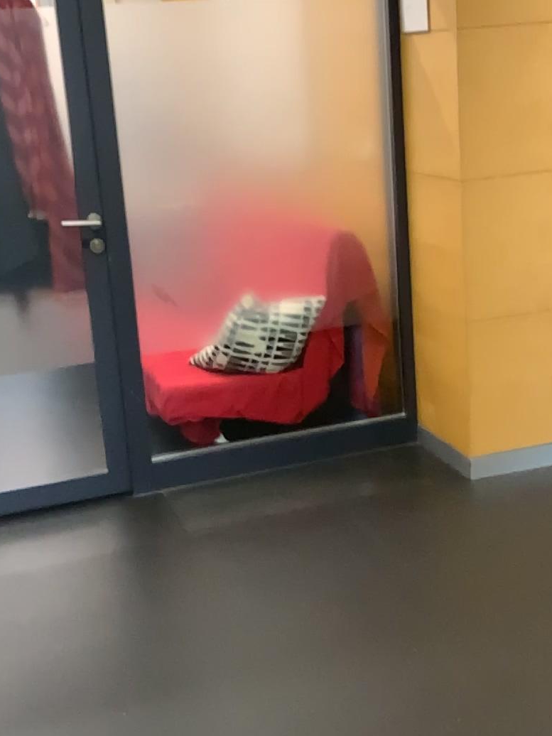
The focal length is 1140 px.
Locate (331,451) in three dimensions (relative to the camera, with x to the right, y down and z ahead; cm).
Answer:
(21, 32, 444)

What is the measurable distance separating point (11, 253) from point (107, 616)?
135 cm

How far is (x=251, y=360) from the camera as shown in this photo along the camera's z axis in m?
4.29

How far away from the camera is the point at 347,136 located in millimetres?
4195

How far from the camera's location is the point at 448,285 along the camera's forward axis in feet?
13.0

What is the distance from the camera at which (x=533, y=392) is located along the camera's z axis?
4.14 m

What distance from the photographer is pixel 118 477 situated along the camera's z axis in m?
4.19

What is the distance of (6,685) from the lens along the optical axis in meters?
2.98

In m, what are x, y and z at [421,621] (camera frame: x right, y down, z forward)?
(0.40, 0.69, 3.14)

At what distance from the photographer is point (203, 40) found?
3.96m

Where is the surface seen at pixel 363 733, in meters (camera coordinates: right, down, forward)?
(0.20, 0.84, 2.66)

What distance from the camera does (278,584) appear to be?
11.2 ft

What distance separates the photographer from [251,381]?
4321mm
